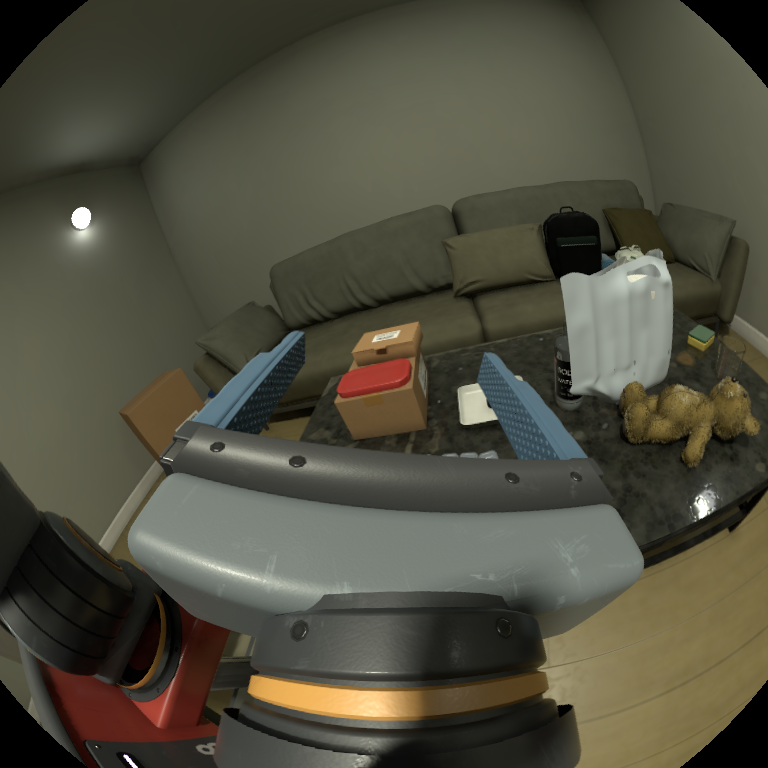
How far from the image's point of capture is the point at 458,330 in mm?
1183

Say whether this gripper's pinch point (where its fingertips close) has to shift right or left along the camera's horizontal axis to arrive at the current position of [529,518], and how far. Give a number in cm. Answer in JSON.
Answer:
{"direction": "right", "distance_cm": 2.8}

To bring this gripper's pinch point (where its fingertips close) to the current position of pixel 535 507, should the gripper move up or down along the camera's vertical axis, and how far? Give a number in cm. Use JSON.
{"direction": "down", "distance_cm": 5.2}

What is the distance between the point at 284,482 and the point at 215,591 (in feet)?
0.102

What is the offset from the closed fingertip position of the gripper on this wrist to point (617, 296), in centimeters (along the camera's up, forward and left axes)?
(13.8, 18.3, -41.2)

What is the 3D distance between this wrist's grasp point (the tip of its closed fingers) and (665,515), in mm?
481

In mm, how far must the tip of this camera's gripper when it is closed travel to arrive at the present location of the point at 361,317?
1518

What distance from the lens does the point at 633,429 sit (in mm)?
374

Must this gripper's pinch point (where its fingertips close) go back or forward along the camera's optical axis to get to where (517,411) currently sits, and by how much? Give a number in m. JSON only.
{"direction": "back", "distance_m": 0.065}

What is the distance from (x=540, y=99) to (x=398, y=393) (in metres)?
2.247

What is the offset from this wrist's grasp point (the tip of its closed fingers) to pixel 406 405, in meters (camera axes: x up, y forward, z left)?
(-0.065, 0.408, -0.040)

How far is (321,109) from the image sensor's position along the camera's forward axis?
4.457ft

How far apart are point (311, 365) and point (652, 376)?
133.8cm

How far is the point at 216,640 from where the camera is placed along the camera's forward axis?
0.173m

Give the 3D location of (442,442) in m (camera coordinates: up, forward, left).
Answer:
(-0.123, 0.596, -0.123)

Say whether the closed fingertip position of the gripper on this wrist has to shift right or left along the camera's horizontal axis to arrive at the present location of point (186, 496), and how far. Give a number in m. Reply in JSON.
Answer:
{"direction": "left", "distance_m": 0.053}

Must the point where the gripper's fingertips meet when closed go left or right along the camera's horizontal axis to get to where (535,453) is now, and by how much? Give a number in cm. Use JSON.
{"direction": "right", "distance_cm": 6.2}

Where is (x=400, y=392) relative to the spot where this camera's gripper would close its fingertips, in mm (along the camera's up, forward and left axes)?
(-37, 391, -27)

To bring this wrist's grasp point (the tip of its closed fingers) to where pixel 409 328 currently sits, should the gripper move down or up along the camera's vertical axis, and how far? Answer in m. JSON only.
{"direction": "up", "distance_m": 0.121}

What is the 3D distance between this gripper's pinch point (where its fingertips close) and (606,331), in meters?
0.458
